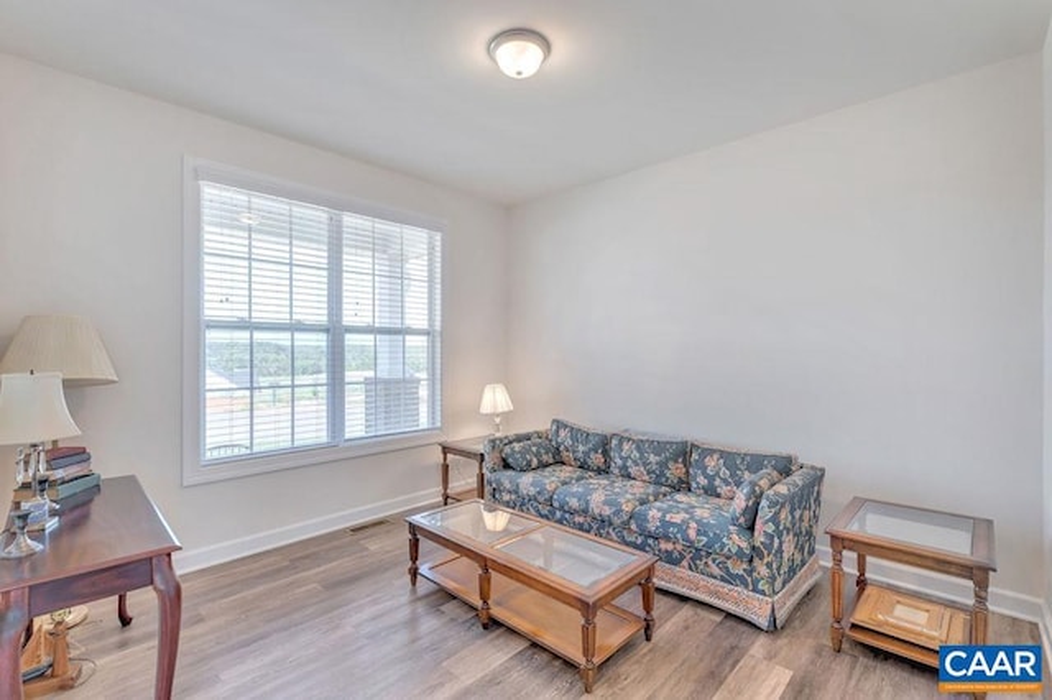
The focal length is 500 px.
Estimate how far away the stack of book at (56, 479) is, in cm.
215.0
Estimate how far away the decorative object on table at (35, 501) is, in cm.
175.9
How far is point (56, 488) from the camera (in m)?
2.07
